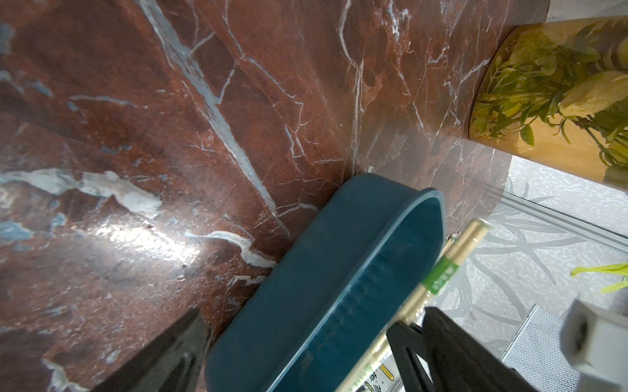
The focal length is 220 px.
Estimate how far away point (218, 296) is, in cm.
16.0
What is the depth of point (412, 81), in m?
0.196
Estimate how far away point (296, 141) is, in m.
0.147
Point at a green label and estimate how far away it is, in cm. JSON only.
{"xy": [445, 268], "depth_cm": 15.7}
